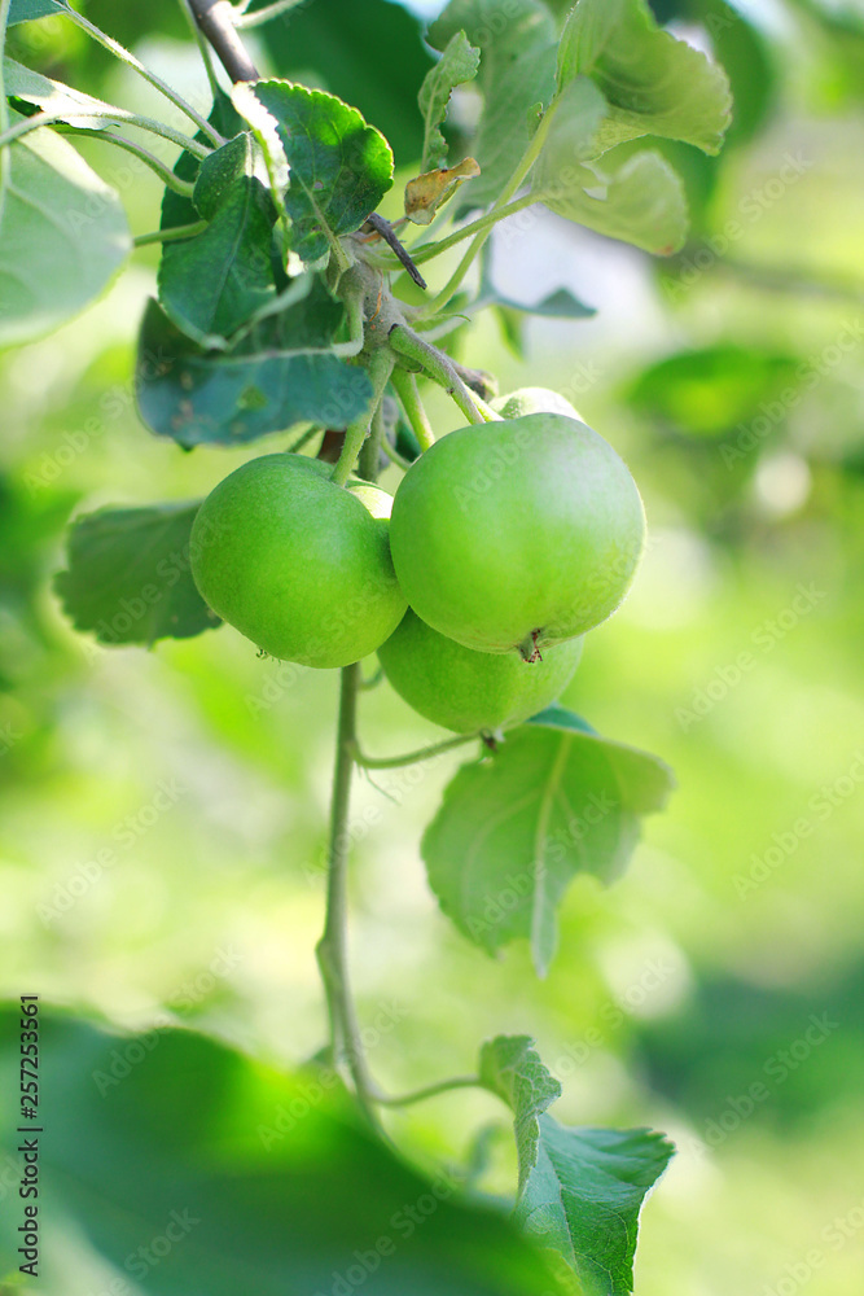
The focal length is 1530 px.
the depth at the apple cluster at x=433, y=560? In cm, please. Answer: 25.3 cm
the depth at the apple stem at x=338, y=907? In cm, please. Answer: 33.6 cm
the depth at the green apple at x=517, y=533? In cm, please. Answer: 25.2 cm
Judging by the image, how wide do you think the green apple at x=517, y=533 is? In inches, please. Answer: 1.6 in
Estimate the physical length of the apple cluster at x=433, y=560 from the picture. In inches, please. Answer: 3.0 in
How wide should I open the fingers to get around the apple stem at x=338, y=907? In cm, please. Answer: 0.4 cm
